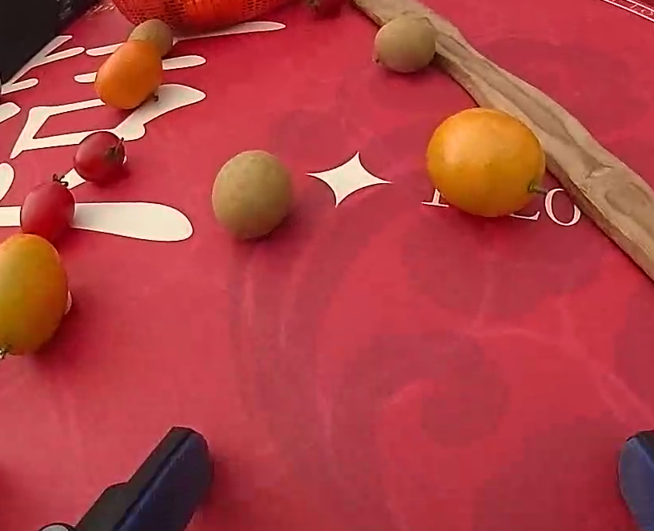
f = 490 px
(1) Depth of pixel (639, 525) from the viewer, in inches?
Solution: 3.2 inches, roughly.
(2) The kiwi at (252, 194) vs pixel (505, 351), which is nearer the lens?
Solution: It's pixel (505, 351).
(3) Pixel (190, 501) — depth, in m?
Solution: Looks like 0.102 metres.
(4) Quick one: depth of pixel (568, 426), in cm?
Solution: I'd estimate 10.8 centimetres.
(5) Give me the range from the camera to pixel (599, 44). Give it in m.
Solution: Close to 0.230 metres.
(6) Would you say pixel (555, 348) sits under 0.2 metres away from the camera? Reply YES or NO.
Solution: YES
